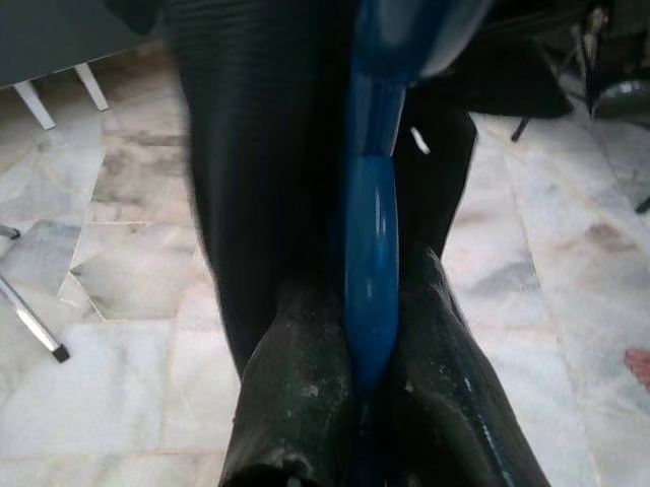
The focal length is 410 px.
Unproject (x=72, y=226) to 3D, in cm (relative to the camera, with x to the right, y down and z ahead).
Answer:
(-68.5, -5.5, 111.0)

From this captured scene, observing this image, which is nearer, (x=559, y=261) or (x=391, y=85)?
(x=391, y=85)

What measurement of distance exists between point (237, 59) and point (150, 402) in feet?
2.932

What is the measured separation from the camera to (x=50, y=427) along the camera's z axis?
0.800m

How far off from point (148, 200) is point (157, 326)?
0.413 meters

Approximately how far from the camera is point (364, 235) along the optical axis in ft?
0.218

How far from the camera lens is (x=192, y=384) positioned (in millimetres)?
842

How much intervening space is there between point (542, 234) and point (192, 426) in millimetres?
943

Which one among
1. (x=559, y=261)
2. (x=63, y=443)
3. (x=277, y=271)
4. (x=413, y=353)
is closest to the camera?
(x=413, y=353)

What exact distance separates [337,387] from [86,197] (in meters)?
1.328

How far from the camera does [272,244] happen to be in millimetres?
83

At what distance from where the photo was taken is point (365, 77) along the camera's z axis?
63 millimetres

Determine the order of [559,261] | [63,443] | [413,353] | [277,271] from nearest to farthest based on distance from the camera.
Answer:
1. [413,353]
2. [277,271]
3. [63,443]
4. [559,261]

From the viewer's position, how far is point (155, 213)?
113.0 cm

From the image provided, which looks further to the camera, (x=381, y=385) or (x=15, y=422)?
(x=15, y=422)

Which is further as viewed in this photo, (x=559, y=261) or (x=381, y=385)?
(x=559, y=261)

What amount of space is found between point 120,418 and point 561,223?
1135 mm

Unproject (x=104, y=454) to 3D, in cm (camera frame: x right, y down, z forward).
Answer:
(-41.5, 39.0, 77.0)

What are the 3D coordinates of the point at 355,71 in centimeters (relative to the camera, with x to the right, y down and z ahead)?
(0.5, -2.7, 6.4)

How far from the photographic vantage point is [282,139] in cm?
7.2

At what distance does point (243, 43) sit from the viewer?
66 millimetres

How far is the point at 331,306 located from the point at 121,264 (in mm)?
1084

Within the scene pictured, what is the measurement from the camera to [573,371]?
2.755ft
